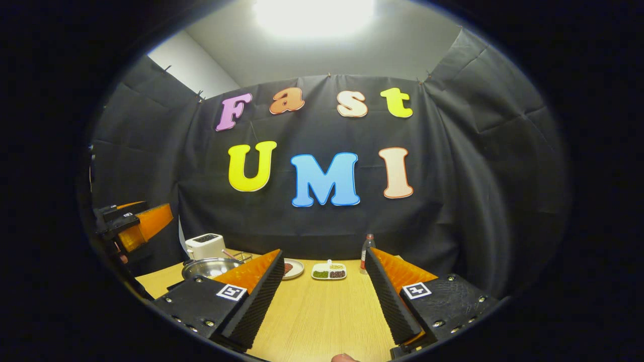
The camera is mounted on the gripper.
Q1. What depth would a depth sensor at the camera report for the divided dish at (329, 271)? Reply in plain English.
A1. It's about 64.4 cm away.

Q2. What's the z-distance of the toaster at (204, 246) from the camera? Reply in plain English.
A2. Its depth is about 56.2 cm.

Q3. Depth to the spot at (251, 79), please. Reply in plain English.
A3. Depth: 199.9 cm.

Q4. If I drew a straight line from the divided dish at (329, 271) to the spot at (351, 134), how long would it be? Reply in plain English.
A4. Approximately 81.3 cm.

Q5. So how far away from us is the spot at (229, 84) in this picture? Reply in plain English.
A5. I'd say 188.1 cm.

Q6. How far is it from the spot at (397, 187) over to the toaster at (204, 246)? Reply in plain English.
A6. Around 103.6 cm.

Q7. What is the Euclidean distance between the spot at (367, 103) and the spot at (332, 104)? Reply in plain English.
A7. Somewhere around 22.1 cm.

